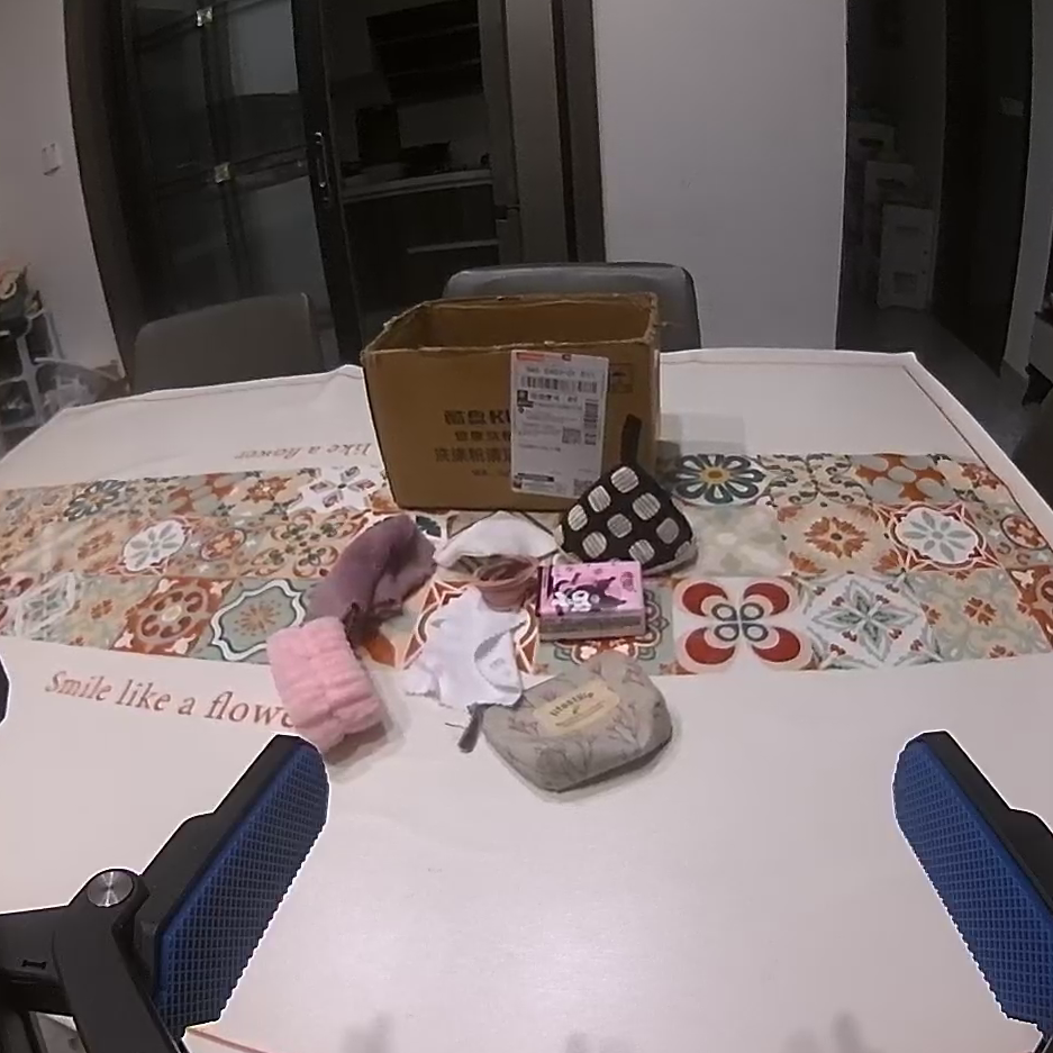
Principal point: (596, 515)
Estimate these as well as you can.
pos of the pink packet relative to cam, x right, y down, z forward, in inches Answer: [-0.4, 1.6, 17.6]
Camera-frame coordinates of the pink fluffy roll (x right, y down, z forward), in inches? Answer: [-6.5, 3.3, 14.7]
